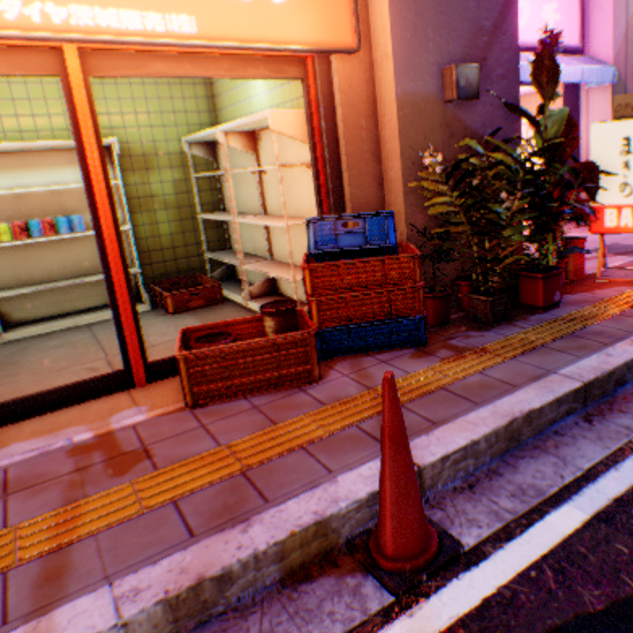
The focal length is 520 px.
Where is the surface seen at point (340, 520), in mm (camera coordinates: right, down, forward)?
(127, 918, 2417)

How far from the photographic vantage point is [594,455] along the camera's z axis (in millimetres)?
2763

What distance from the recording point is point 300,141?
4611 millimetres

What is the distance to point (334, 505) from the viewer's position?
7.96 feet

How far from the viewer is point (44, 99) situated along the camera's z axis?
6080mm

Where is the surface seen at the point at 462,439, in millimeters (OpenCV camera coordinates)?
(803, 661, 2771)

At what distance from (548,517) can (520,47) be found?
8.00m

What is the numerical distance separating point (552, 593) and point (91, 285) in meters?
6.01

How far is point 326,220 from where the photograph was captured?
3687mm

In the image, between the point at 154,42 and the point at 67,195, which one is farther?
the point at 67,195

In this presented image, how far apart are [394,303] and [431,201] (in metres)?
0.96

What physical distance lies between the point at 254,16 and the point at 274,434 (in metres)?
3.04

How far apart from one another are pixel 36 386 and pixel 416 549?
3.51m

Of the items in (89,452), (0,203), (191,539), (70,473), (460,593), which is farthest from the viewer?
(0,203)

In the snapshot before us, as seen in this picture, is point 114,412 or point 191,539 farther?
point 114,412

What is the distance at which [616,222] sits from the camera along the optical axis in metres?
5.23

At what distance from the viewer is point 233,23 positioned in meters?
3.81

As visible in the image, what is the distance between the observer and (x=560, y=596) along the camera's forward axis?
6.52 feet

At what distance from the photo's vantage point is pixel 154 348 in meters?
5.07

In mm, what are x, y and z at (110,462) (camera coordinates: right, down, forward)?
(-1120, 801, 3140)

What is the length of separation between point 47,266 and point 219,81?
301cm

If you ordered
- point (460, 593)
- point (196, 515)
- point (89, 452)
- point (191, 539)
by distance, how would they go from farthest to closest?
point (89, 452) > point (196, 515) > point (191, 539) > point (460, 593)
